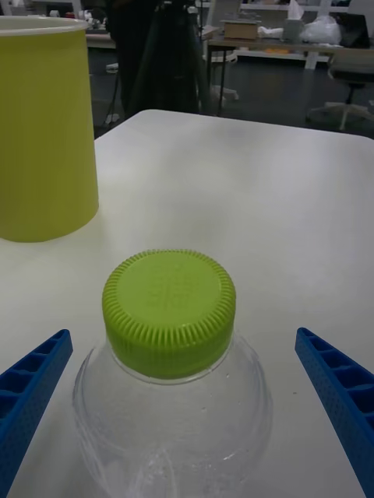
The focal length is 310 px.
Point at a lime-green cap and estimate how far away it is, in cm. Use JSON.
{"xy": [169, 310], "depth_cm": 6.5}
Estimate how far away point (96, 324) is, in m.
0.307
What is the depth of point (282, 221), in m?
0.451
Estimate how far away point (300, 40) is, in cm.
227.3
